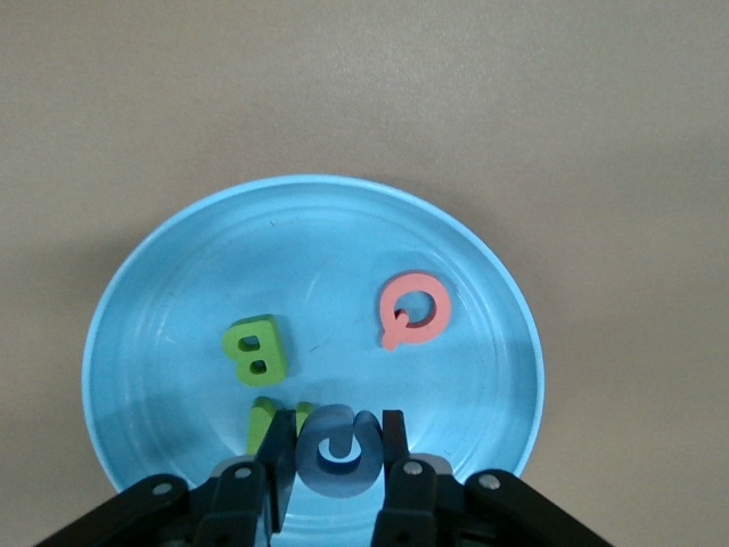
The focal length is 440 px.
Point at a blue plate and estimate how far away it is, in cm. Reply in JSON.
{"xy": [304, 250], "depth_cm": 19.5}
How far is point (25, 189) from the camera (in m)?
0.185
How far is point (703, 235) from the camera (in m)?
0.204
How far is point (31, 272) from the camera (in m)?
0.194
